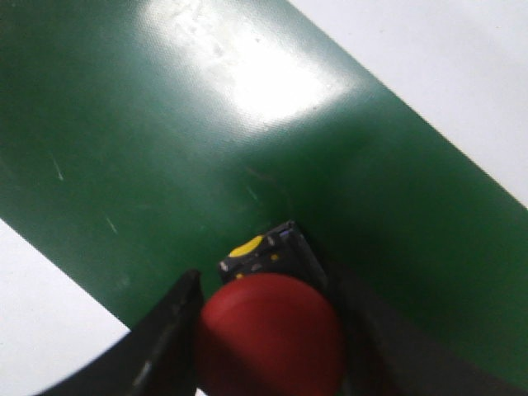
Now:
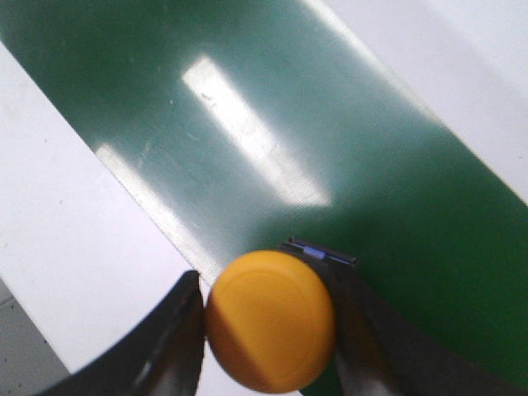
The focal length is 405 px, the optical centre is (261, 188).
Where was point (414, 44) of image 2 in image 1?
[406, 18]
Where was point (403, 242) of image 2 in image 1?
[420, 300]
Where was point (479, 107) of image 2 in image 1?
[489, 92]
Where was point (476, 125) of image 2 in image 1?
[486, 115]
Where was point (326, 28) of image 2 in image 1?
[298, 26]
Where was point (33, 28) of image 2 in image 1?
out of view
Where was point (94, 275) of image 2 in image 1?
[52, 334]
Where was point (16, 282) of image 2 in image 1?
out of view
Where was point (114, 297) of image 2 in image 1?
[80, 355]
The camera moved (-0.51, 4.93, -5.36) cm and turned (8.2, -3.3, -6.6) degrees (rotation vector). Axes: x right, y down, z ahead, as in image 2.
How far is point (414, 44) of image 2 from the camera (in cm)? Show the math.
In image 1: (406, 18)
Lens distortion: small
With the camera's turn undone = (406, 18) rotated by (-8.2, 3.3, 6.6) degrees = (441, 98)
Disparity in y = 98 - 44 = 54 px
Pixels from centre = 98 - 188 = -90 px
Depth = (focal length * move down - pixels from centre * move ahead) / disparity = (405 * 4.93 - (-90) * (-5.36)) / 54 = (1996.65 - 482.4) / 54 = 1514.25 / 54 = 28.0 cm
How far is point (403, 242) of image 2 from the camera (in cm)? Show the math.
In image 1: (420, 300)
Lens distortion: small
With the camera's turn undone = (420, 300) rotated by (-8.2, 3.3, 6.6) degrees = (439, 390)
Disparity in y = 390 - 242 = 148 px
Pixels from centre = 390 - 188 = 202 px
Depth = (focal length * move down - pixels from centre * move ahead) / disparity = (405 * 4.93 - 202 * (-5.36)) / 148 = (1996.65 - (-1082.72)) / 148 = 3079.37 / 148 = 20.8 cm
